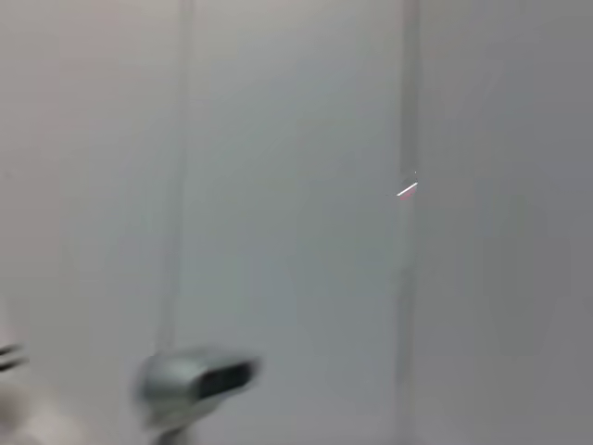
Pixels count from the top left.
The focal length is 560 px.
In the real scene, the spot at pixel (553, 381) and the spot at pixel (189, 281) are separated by 53.0 cm, point to point.
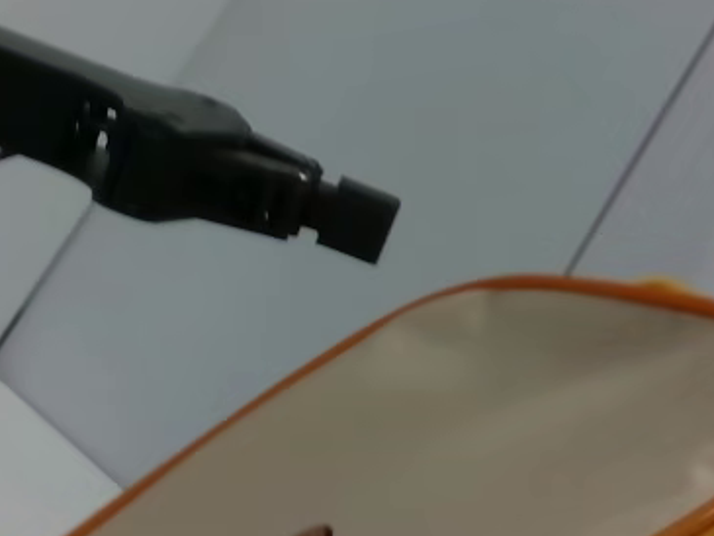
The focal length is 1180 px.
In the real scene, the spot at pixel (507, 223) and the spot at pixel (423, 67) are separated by 14.9 cm, point to point.
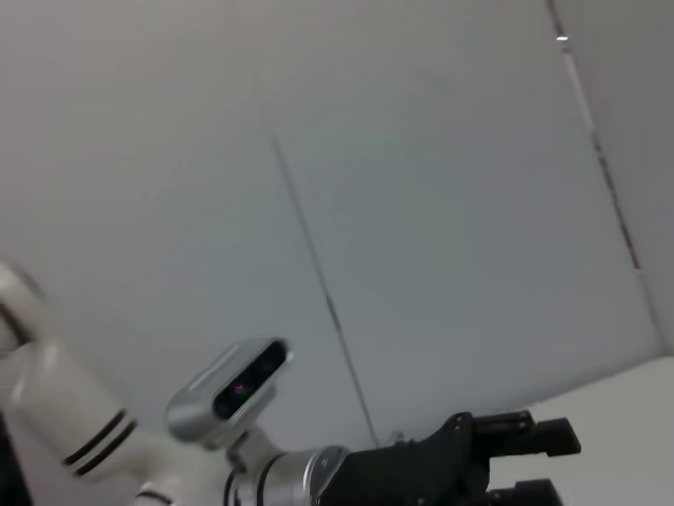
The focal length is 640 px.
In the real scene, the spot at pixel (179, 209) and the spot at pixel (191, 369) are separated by 20.5 cm, point to point.
